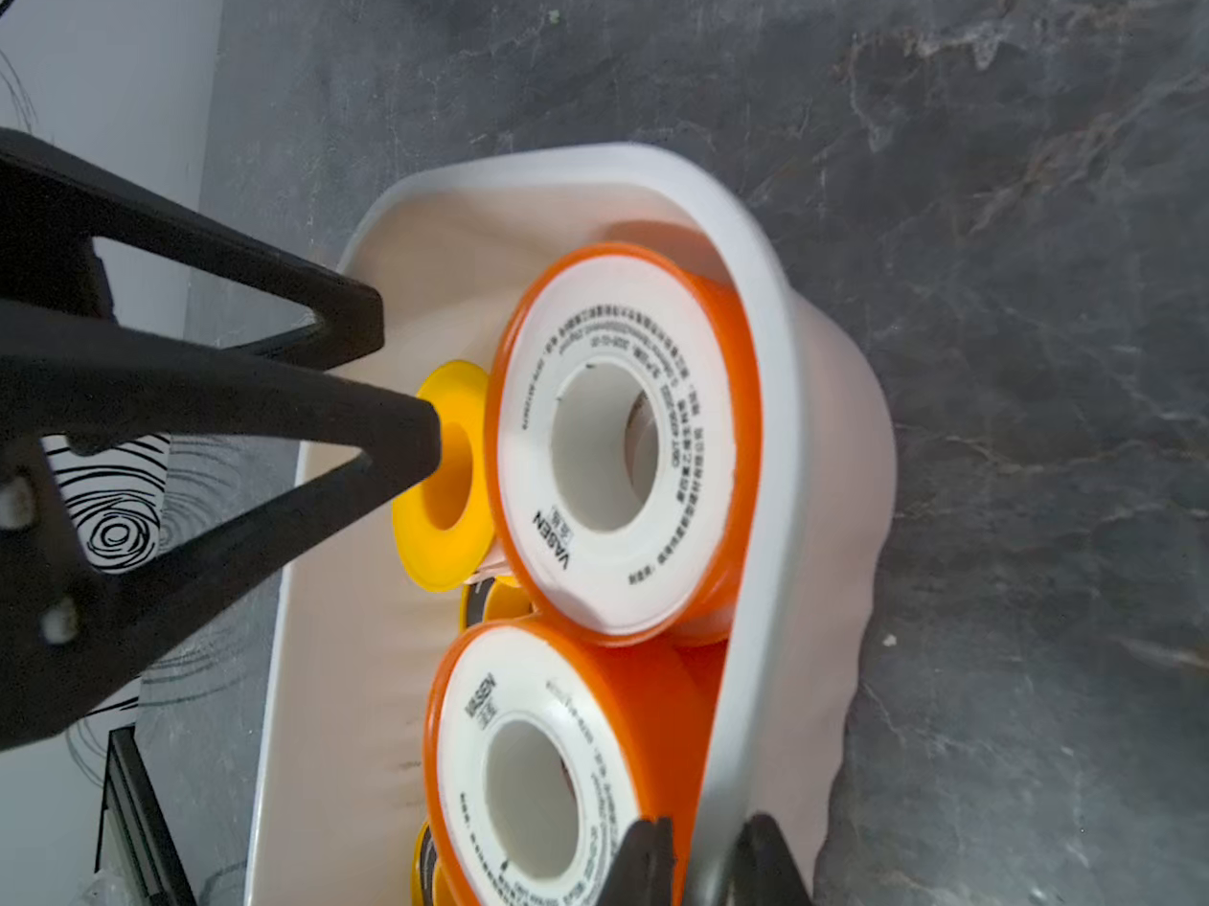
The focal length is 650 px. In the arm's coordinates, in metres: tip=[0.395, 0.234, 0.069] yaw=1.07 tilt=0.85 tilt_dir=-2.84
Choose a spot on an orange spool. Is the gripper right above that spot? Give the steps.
Orange spool: at (627, 338)
Going straight down, the gripper lands at: (878, 749)
Error right in the image ~ -0.023 m
Error up in the image ~ 0.077 m
Image right, in the arm's axes = (cos(yaw), sin(yaw)) = (cos(1.07), sin(1.07)) = (0.480, 0.877)
Image up, in the arm's axes = (-sin(yaw), cos(yaw)) = (-0.877, 0.480)
Move = error right * image right + error up * image up = -0.023 * (0.480, 0.877) + 0.077 * (-0.877, 0.480) = (-0.079, 0.017) m
Goal = tip + move = (0.395, 0.234) + (-0.079, 0.017) = (0.316, 0.251) m
Distance to move = sqrt((-0.079)**2 + 0.017**2) = 0.081 m
Lined up (within 0.02 m)? 0.081 >= 0.02, so no
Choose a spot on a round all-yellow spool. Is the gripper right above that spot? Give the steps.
Round all-yellow spool: at (443, 510)
Going straight down, the gripper lands at: (878, 749)
Error right in the image ~ -0.098 m
Error up in the image ~ 0.049 m
Image right, in the arm's axes = (cos(yaw), sin(yaw)) = (cos(1.07), sin(1.07)) = (0.480, 0.877)
Image up, in the arm's axes = (-sin(yaw), cos(yaw)) = (-0.877, 0.480)
Move = error right * image right + error up * image up = -0.098 * (0.480, 0.877) + 0.049 * (-0.877, 0.480) = (-0.090, -0.062) m
Goal = tip + move = (0.395, 0.234) + (-0.090, -0.062) = (0.305, 0.172) m
Distance to move = sqrt((-0.090)**2 + (-0.062)**2) = 0.109 m
Lined up (within 0.02 m)? 0.109 >= 0.02, so no
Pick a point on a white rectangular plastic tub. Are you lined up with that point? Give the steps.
White rectangular plastic tub: at (462, 235)
Going straight down, the gripper lands at: (878, 749)
Error right in the image ~ -0.085 m
Error up in the image ~ 0.113 m
Image right, in the arm's axes = (cos(yaw), sin(yaw)) = (cos(1.07), sin(1.07)) = (0.480, 0.877)
Image up, in the arm's axes = (-sin(yaw), cos(yaw)) = (-0.877, 0.480)
Move = error right * image right + error up * image up = -0.085 * (0.480, 0.877) + 0.113 * (-0.877, 0.480) = (-0.140, -0.020) m
Goal = tip + move = (0.395, 0.234) + (-0.140, -0.020) = (0.255, 0.214) m
Distance to move = sqrt((-0.140)**2 + (-0.020)**2) = 0.141 m
Lined up (within 0.02 m)? 0.141 >= 0.02, so no
